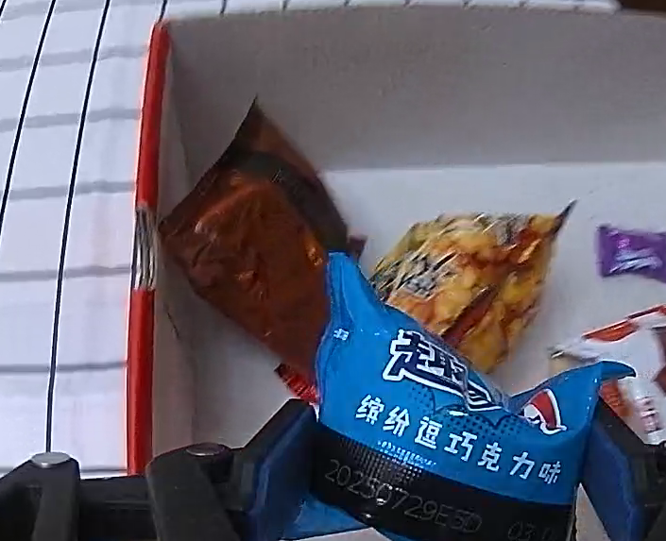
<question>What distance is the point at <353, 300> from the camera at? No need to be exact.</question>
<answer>14 cm from the camera.</answer>
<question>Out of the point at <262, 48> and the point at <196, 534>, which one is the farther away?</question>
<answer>I'd go with the point at <262, 48>.</answer>
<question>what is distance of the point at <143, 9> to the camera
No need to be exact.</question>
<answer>Roughly 40 cm from the viewpoint.</answer>
